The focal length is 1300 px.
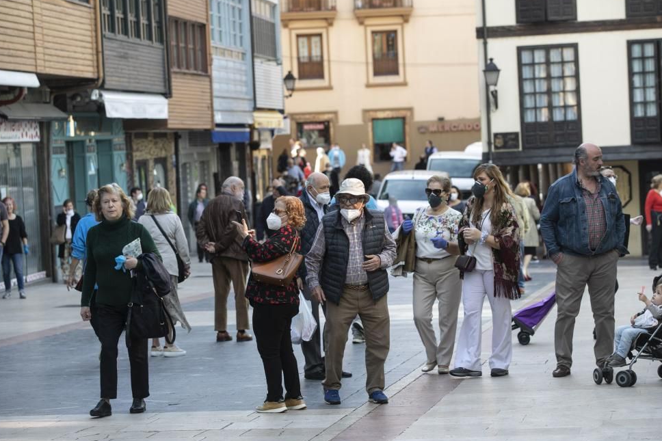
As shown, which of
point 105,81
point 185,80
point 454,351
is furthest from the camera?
point 185,80

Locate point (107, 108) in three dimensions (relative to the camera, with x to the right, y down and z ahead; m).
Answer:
(-4.51, -2.26, 26.28)

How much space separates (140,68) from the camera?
94.0 feet

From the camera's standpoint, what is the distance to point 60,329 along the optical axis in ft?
56.8

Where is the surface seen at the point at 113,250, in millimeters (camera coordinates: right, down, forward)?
(-1732, 239, 10353)

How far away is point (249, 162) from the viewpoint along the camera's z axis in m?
43.2

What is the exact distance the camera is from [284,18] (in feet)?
195

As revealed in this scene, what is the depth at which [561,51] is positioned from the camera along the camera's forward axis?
33.9 meters

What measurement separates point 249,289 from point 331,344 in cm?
83

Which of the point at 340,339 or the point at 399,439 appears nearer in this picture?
the point at 399,439

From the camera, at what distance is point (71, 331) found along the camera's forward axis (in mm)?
16926

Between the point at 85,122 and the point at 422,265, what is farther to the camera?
the point at 85,122

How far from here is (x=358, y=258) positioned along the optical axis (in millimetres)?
10399

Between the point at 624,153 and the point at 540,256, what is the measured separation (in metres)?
3.81

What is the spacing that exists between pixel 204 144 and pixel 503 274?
27020 mm

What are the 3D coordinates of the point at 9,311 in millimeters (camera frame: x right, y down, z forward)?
(-4999, 1416, 20271)

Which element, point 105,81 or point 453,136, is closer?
point 105,81

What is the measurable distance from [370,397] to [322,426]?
1.04 meters

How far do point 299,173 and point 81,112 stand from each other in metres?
16.6

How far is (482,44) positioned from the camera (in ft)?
111

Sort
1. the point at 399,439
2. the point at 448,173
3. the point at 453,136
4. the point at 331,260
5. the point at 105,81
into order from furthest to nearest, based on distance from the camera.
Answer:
the point at 453,136
the point at 448,173
the point at 105,81
the point at 331,260
the point at 399,439

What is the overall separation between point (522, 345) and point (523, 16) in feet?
68.9

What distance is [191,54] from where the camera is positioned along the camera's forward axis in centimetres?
3378
